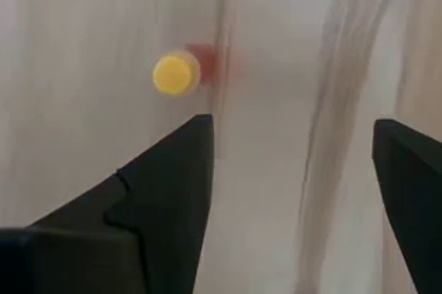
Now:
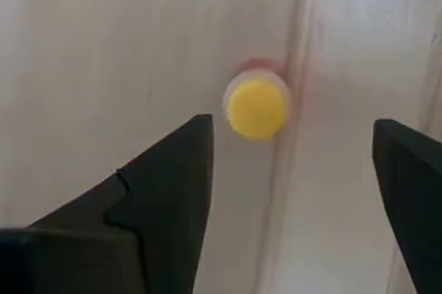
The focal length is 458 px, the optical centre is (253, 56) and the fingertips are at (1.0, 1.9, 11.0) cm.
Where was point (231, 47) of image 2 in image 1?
[173, 35]
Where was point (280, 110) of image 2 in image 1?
[189, 72]
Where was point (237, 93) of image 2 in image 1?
[161, 63]
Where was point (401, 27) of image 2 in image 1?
[301, 16]
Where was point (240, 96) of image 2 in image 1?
[163, 65]
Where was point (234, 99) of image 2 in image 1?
[158, 67]
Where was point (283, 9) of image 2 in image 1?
[211, 6]
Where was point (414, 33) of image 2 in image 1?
[311, 20]
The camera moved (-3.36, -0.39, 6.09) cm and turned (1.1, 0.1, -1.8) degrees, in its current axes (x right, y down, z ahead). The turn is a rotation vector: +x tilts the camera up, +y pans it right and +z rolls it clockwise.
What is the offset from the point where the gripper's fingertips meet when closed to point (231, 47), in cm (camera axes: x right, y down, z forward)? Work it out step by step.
In image 1: (173, 35)
Lens distortion: small
Without the rotation = (173, 35) rotated by (-1.1, -0.1, 1.8) degrees = (173, 41)
Disparity in x = 173 − 231 = -58 px
Pixels from centre = 173 − 253 = -80 px
Depth = (focal length × move right − pixels from centre × move ahead) ÷ disparity = (458 × (-3.36) − (-80) × 6.09) ÷ (-58) = (-1538.88 − (-487.2)) ÷ (-58) = -1051.68 ÷ (-58) = 18.1 cm
Right of the camera = (x − centre x) × depth ÷ focal length = (231 − 253) × 18.1 ÷ 458 = -0.9 cm
Down from the camera = (y − centre y) × depth ÷ focal length = (47 − 56) × 18.1 ÷ 458 = -0.4 cm
Offset = (right, down, depth) − fingertips = (-0.9, -0.4, 18.1) − (1.0, 1.9, 11.0) = (-1.9, -2.3, 7.1) cm
Would the fingertips close on that exact spot? no
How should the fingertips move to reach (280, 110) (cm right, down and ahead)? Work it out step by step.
In image 1: (189, 72)
Lens distortion: small
Without the rotation = (189, 72) rotated by (-1.1, -0.1, 1.8) degrees = (188, 79)
Disparity in x = 188 − 280 = -92 px
Pixels from centre = 188 − 253 = -65 px
Depth = (focal length × move right − pixels from centre × move ahead) ÷ disparity = (458 × (-3.36) − (-65) × 6.09) ÷ (-92) = (-1538.88 − (-395.85)) ÷ (-92) = -1143.03 ÷ (-92) = 12.4 cm
Right of the camera = (x − centre x) × depth ÷ focal length = (280 − 253) × 12.4 ÷ 458 = 0.7 cm
Down from the camera = (y − centre y) × depth ÷ focal length = (110 − 56) × 12.4 ÷ 458 = 1.5 cm
Offset = (right, down, depth) − fingertips = (0.7, 1.5, 12.4) − (1.0, 1.9, 11.0) = (-0.3, -0.4, 1.4) cm
Would the fingertips close on that exact spot? no
